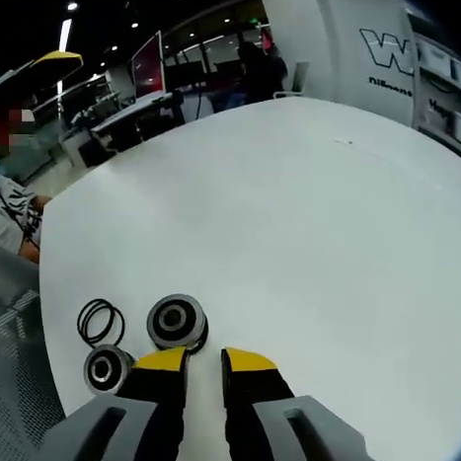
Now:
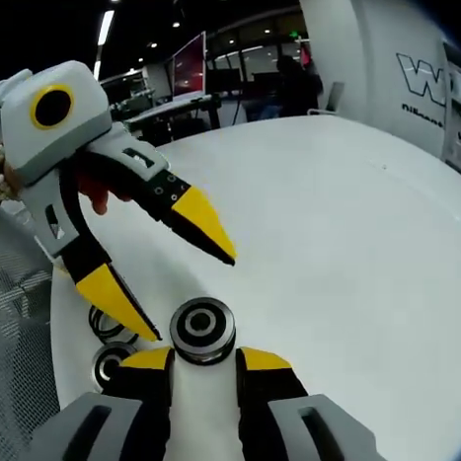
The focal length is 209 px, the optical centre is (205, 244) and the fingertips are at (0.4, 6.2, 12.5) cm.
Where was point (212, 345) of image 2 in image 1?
[185, 338]
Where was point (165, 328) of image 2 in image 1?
[143, 326]
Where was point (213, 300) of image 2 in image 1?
[183, 296]
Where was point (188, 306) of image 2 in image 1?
[161, 304]
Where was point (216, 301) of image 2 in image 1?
[187, 297]
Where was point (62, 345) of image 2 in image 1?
[57, 355]
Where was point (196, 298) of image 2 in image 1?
[169, 296]
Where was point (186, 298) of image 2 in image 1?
[160, 297]
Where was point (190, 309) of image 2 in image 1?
[162, 307]
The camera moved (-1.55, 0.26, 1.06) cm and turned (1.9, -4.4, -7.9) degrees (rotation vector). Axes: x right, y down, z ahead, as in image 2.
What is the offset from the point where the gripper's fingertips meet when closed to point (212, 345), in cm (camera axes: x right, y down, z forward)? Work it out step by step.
Match in image 1: (185, 338)
Lens distortion: too large to triangulate
Estimated depth: about 11.1 cm
Right of the camera: about 0.5 cm
Down from the camera: about 5.9 cm
From the fingertips = (right, down, depth) - fingertips = (0.5, 5.9, 11.1) - (0.4, 6.2, 12.5) = (0.1, -0.3, -1.4) cm
Would the fingertips close on that exact spot? yes
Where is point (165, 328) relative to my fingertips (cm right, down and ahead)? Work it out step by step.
Match in image 1: (143, 326)
Lens distortion: too large to triangulate
Estimated depth: about 14.4 cm
Right of the camera: about -2.9 cm
Down from the camera: about 6.2 cm
From the fingertips = (right, down, depth) - fingertips = (-2.9, 6.2, 14.4) - (0.4, 6.2, 12.5) = (-3.3, 0.0, 1.9) cm
Would the fingertips close on that exact spot? no
